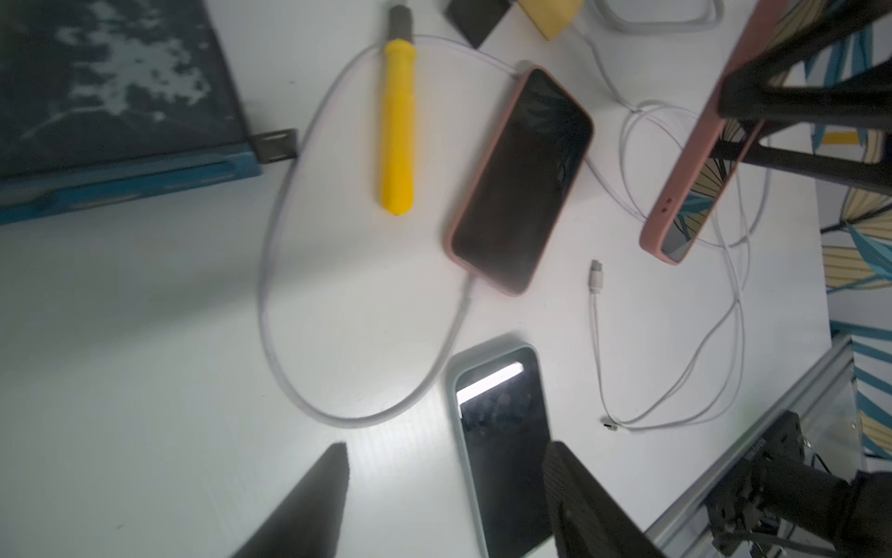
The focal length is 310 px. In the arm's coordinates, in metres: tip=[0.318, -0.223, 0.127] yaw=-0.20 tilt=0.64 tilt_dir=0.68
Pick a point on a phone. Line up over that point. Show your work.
Phone: pixel (500, 231)
Going straight down, the gripper lands at: (369, 364)
Offset right in the image ~ 0.087 m
Offset up in the image ~ 0.081 m
Image right, in the arm's axes = (cos(yaw), sin(yaw)) = (cos(-0.20), sin(-0.20)) = (0.980, -0.199)
Image up, in the arm's axes = (-sin(yaw), cos(yaw)) = (0.199, 0.980)
Move = offset right * image right + offset up * image up = 0.087 * (0.980, -0.199) + 0.081 * (0.199, 0.980) = (0.101, 0.062) m
Target = tip + move = (0.318, -0.223) + (0.101, 0.062) = (0.419, -0.161) m
Distance to move = sqrt(0.101**2 + 0.062**2) = 0.119 m
Lined up to begin with (within 0.02 m)? 0.119 >= 0.02, so no
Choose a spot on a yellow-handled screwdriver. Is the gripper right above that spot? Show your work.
Yellow-handled screwdriver: pixel (397, 122)
Going straight down, the gripper lands at: (369, 364)
Offset right in the image ~ 0.012 m
Offset up in the image ~ 0.136 m
Image right, in the arm's axes = (cos(yaw), sin(yaw)) = (cos(-0.20), sin(-0.20)) = (0.980, -0.199)
Image up, in the arm's axes = (-sin(yaw), cos(yaw)) = (0.199, 0.980)
Move = offset right * image right + offset up * image up = 0.012 * (0.980, -0.199) + 0.136 * (0.199, 0.980) = (0.039, 0.131) m
Target = tip + move = (0.318, -0.223) + (0.039, 0.131) = (0.357, -0.092) m
Distance to move = sqrt(0.039**2 + 0.131**2) = 0.137 m
Lined up (within 0.02 m)? 0.137 >= 0.02, so no
